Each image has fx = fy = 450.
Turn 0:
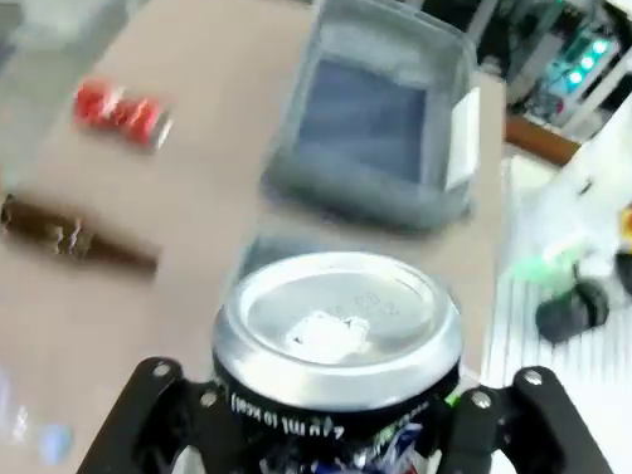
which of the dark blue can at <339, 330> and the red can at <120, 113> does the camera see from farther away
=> red can
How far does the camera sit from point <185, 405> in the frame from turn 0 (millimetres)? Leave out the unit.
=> 110
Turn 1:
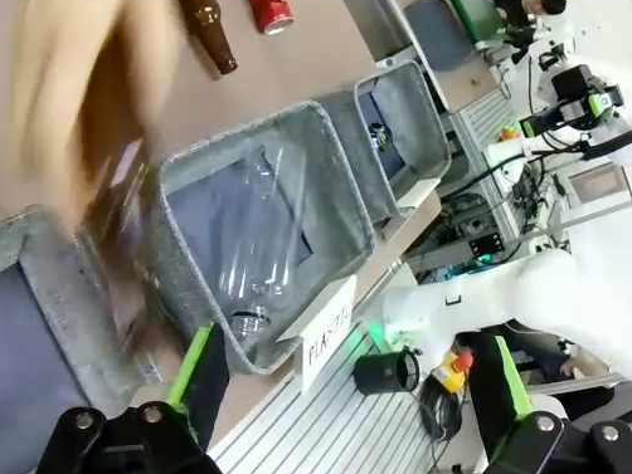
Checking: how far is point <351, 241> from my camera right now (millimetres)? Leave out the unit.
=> 619
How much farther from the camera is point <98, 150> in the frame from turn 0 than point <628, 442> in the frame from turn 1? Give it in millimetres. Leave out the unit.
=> 387
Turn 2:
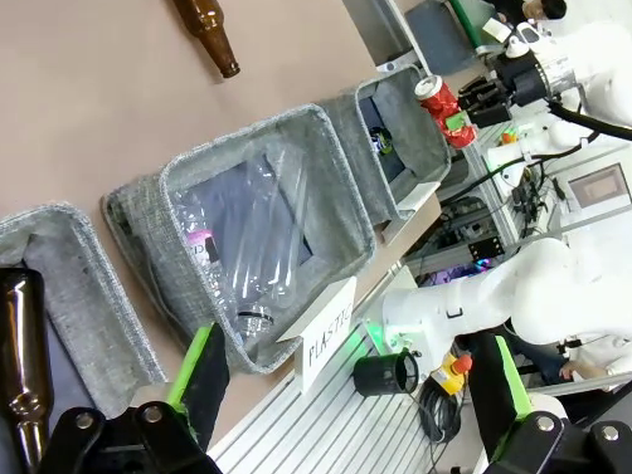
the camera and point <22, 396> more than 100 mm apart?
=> yes
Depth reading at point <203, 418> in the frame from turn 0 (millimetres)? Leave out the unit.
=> 100
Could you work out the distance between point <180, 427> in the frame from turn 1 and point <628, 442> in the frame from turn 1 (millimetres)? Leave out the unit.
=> 101
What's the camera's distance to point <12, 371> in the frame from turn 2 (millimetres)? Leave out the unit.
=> 281
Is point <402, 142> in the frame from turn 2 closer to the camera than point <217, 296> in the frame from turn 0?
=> no
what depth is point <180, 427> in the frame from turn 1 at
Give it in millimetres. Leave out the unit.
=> 91
